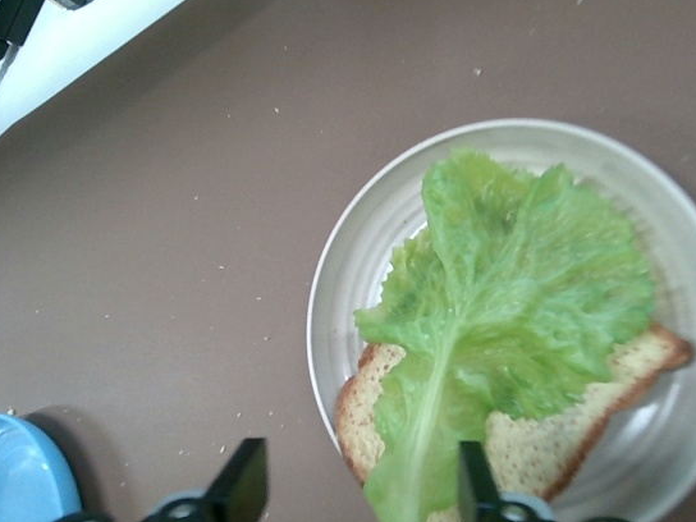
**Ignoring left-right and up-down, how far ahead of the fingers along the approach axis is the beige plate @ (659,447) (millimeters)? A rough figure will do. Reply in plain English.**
For the fingertips to be even with the beige plate @ (659,447), the arm must advance 37 millimeters.

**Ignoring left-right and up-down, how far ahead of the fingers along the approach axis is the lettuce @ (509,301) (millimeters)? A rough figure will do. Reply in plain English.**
For the fingertips to be even with the lettuce @ (509,301), the arm must advance 47 millimeters.

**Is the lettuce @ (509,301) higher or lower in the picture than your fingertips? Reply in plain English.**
In the picture, the lettuce @ (509,301) appears higher than the fingertips.

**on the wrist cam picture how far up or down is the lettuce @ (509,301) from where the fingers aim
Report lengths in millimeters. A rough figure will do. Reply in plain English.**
In end-effector coordinates, the vertical delta from the gripper's pointing axis to the lettuce @ (509,301) is 47 millimeters up.

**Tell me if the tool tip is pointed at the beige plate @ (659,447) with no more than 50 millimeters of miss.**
No.

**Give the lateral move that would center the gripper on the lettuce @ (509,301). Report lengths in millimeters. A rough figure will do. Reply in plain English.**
Laterally, the lettuce @ (509,301) lies away from the gripper tips by 58 millimeters to the right.

